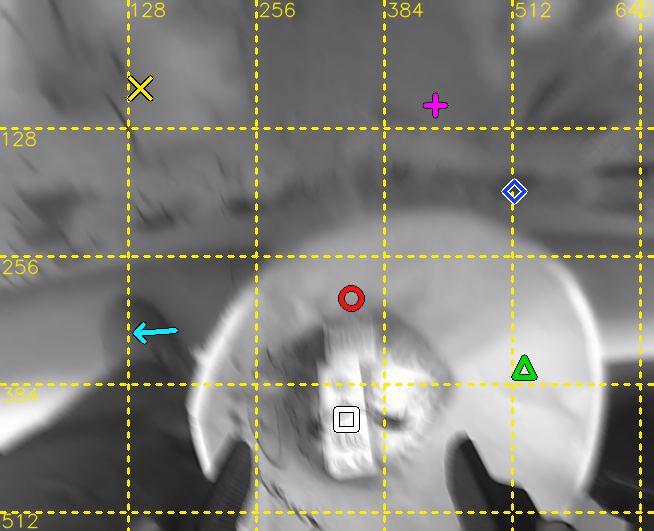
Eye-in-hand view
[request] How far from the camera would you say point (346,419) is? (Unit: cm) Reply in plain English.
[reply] It's 42.4cm away.
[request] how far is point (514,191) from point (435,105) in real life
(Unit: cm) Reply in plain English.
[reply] The distance is about 14.8cm.
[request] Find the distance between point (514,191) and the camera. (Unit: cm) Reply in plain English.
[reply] Roughly 24.6cm from the viewpoint.
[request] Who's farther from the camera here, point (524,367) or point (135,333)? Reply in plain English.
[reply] Point (135,333).
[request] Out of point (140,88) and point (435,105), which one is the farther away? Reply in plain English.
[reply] I'd go with point (435,105).
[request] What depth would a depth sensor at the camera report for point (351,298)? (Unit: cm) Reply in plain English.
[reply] 37.5cm or so.
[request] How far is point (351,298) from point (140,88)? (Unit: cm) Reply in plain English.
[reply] Roughly 30.1cm.
